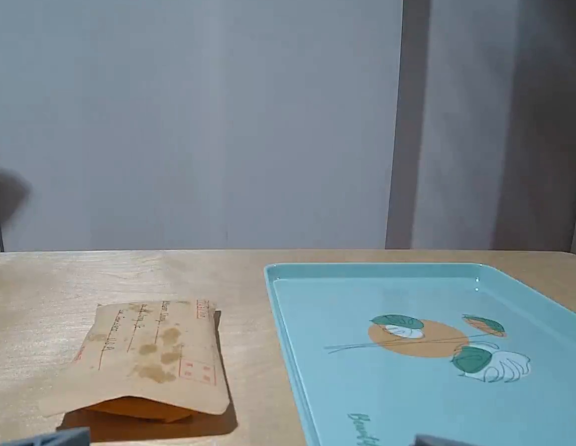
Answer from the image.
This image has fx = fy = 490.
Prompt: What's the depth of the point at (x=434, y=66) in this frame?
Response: 1.701 m

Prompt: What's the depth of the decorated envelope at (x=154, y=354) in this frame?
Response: 0.257 m

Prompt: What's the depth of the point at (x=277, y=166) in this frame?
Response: 1.498 m

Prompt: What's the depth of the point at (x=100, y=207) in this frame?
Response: 1.616 m

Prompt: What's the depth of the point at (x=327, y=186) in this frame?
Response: 1.523 m

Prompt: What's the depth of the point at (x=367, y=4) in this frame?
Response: 1.444 m

